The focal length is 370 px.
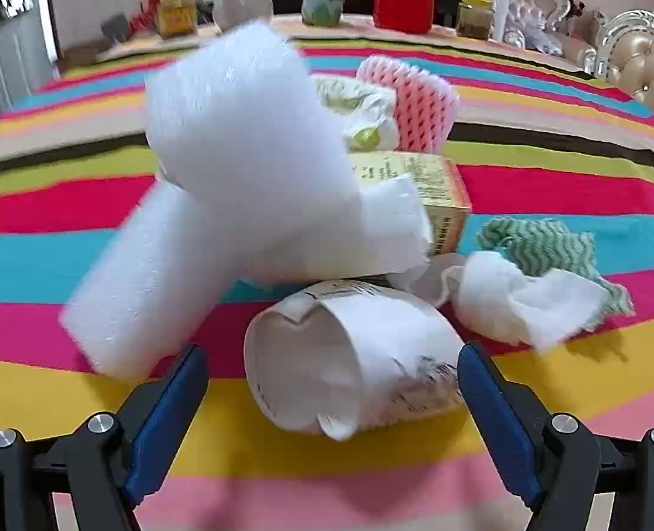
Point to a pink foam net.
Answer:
(415, 95)

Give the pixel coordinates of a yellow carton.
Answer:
[421, 180]

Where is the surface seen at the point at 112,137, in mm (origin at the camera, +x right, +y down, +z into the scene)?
(-217, -127, 312)

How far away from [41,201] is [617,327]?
16.85 inches

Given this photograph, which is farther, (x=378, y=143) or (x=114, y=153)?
(x=114, y=153)

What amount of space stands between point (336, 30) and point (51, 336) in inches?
29.12

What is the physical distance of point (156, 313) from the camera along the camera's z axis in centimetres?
13.3

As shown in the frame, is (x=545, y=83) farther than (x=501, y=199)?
Yes

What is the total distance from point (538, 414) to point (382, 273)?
0.265ft

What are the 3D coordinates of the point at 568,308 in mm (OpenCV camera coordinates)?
(97, 18, 126)

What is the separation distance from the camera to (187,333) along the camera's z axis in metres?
0.147

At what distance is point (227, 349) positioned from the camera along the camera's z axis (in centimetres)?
16.2

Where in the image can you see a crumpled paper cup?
(354,360)

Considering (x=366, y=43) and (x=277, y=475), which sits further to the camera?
(x=366, y=43)

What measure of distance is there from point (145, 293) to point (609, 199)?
0.366 metres

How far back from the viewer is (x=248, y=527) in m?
0.108

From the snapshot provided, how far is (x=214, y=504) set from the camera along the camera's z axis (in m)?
0.113

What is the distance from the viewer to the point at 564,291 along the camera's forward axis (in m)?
0.130

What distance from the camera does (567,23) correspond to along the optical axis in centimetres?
239.2

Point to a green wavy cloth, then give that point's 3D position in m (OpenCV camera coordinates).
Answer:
[540,247], at (0.112, -0.009, 0.172)

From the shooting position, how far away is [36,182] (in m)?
0.261
